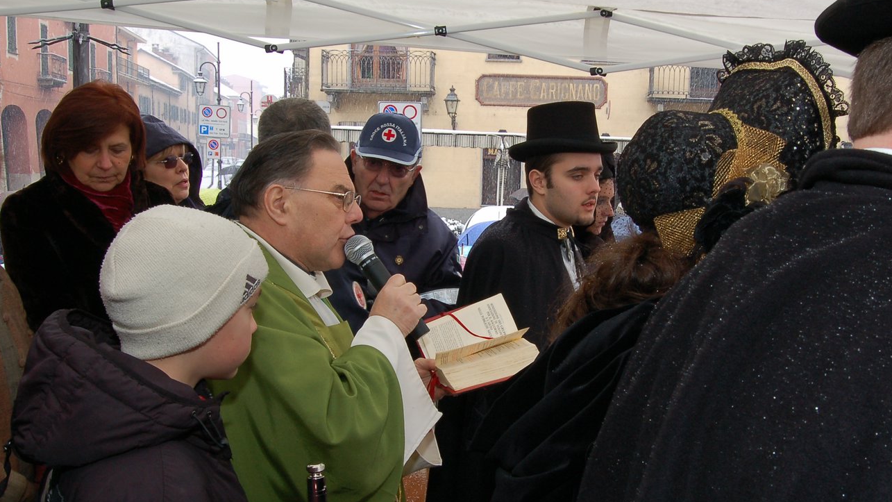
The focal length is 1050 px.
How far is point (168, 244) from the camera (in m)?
1.429
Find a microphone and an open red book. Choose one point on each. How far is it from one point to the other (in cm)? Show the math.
Microphone: at (375, 271), depth ≈ 205.0 cm
Open red book: at (477, 345), depth ≈ 200.9 cm
Difference in the image plane ≈ 24.8 cm
Depth difference = 205.0 - 200.9 = 4.1 cm
Distance = √(difference in the image plane² + depth difference²) = √(24.8² + 4.1²) = 25.1 cm
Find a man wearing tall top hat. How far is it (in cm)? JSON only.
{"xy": [530, 297], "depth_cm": 259.2}
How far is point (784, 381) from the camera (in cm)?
105.0
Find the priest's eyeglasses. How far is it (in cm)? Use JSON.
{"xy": [343, 196], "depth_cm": 189.5}
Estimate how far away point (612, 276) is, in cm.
158.2
